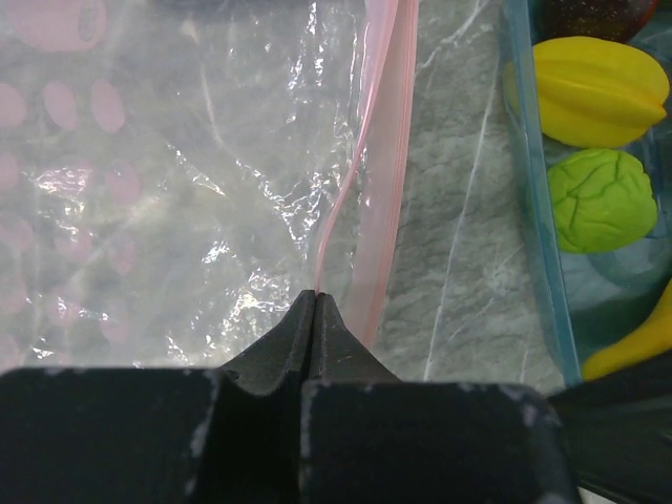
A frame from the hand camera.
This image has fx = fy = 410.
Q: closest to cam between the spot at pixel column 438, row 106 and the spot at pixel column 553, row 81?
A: the spot at pixel column 553, row 81
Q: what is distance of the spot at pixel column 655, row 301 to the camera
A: 318 mm
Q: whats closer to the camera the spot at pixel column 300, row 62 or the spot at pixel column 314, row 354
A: the spot at pixel column 314, row 354
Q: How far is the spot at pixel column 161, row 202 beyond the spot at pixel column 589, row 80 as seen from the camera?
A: 37 mm
